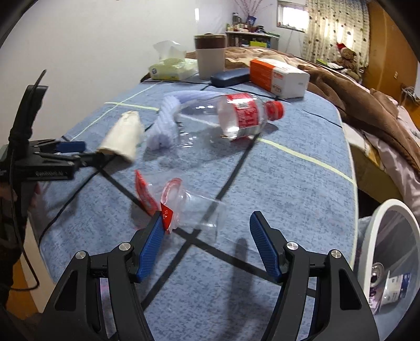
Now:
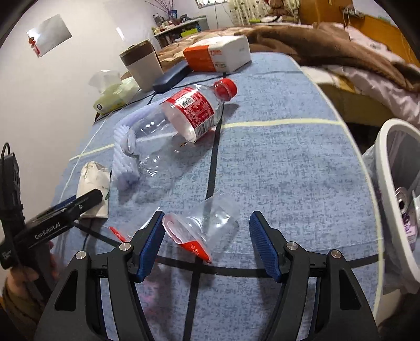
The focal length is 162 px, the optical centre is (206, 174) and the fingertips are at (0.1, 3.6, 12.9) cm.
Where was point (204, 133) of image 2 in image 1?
[242, 136]
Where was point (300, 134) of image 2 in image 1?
[317, 175]
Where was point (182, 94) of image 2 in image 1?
[241, 97]
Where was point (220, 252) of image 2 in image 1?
[216, 234]
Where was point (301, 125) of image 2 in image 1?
[321, 168]
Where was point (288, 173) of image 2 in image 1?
[296, 198]
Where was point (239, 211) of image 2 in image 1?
[245, 208]
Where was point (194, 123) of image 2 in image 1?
[240, 124]
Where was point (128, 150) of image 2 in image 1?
[176, 118]
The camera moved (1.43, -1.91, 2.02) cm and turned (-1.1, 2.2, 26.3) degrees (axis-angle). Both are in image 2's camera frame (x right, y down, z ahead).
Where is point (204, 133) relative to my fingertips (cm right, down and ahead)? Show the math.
In image 1: (242, 136)
Lens distortion: too large to triangulate
Estimated depth ~ 17.5 cm
Right of the camera = (x - centre x) * depth / focal length = (204 - 206) * 17.5 / 162 = -0.2 cm
Down from the camera = (y - centre y) * depth / focal length = (133 - 174) * 17.5 / 162 = -4.4 cm
Offset = (right, down, depth) - fingertips = (-0.2, -4.4, 17.5) - (0.1, 3.6, 12.9) = (-0.3, -8.0, 4.6) cm
Between the fingers? no
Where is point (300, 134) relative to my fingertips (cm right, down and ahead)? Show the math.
In image 1: (317, 175)
Lens distortion: too large to triangulate
Estimated depth ~ 14.7 cm
Right of the camera ~ 10.0 cm
Down from the camera ~ -4.1 cm
Offset = (right, down, depth) - fingertips = (10.0, -4.1, 14.7) - (0.1, 3.6, 12.9) = (9.9, -7.7, 1.8) cm
Between the fingers? no
